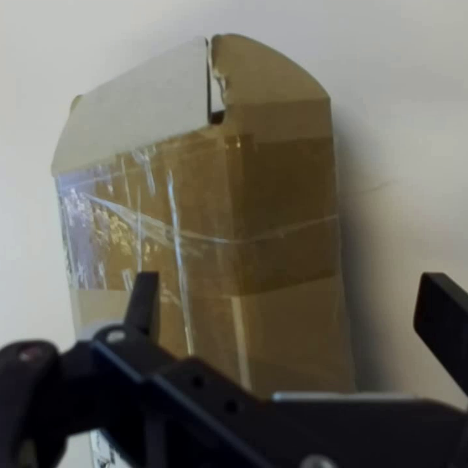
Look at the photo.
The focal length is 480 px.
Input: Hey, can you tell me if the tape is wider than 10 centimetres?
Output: No
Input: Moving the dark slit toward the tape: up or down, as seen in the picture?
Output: Down
